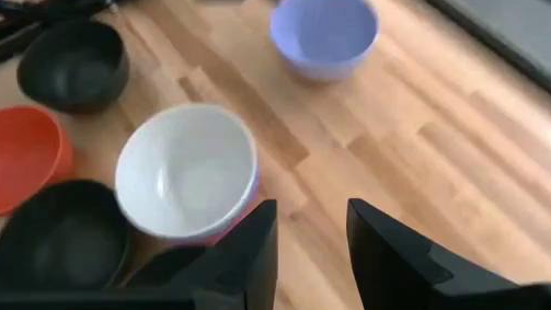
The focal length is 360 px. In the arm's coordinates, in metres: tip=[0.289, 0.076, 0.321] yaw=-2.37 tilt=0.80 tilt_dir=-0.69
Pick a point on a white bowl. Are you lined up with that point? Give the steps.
White bowl: pixel (186, 172)
Going straight down, the gripper lands at: (322, 291)
Gap right in the image: about -0.167 m
Gap up in the image: about 0.142 m
Image right, in the arm's axes = (cos(yaw), sin(yaw)) = (cos(-2.37), sin(-2.37)) = (-0.717, -0.697)
Image up, in the arm's axes = (-sin(yaw), cos(yaw)) = (0.697, -0.717)
Move = gap right * image right + gap up * image up = -0.167 * (-0.717, -0.697) + 0.142 * (0.697, -0.717) = (0.219, 0.015) m
Target = tip + move = (0.289, 0.076) + (0.219, 0.015) = (0.508, 0.091) m
Distance to move = sqrt(0.219^2 + 0.015^2) = 0.220 m
Lined up (within 0.02 m)? 0.220 >= 0.02, so no
